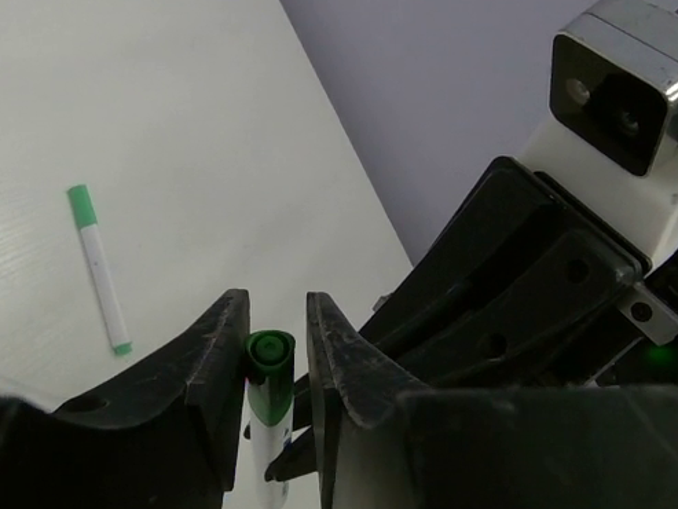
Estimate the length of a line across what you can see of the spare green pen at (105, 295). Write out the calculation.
True size ≈ 12.1 cm
Edges: (76, 187), (122, 354)
Apparent size = sqrt((122 - 76)^2 + (354 - 187)^2) = 173 px
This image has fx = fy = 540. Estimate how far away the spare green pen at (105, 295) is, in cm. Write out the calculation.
Distance from the camera = focal length * true size / apparent size = 540 * 12.1 / 173 = 37.8 cm
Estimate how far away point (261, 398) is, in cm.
13.5
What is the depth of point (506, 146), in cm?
67.9
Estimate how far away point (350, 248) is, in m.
0.641
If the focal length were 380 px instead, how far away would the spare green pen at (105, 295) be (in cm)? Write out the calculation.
Distance from the camera = focal length * true size / apparent size = 380 * 12.1 / 173 = 26.6 cm
